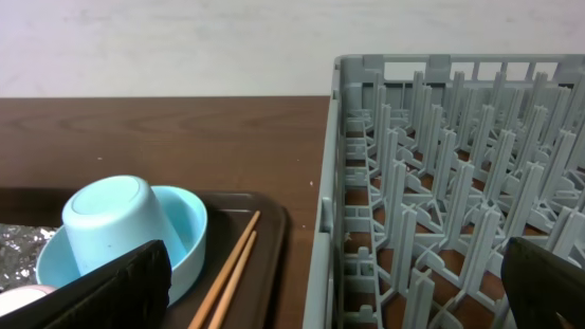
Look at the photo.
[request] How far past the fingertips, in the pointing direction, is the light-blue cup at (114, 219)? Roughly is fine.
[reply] ~5 in
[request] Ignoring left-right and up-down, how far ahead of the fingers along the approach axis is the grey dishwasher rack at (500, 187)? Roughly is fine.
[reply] ~9 in
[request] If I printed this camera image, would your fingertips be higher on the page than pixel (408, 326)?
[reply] yes
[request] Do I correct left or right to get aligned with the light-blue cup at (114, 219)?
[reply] left
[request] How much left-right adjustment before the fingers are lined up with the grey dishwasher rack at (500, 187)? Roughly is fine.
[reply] right 7 in
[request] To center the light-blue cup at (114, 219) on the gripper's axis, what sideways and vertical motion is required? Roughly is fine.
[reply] left 6 in, down 3 in
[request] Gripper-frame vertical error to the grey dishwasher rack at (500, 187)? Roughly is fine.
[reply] down 4 in
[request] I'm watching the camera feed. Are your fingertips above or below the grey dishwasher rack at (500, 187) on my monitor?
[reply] below
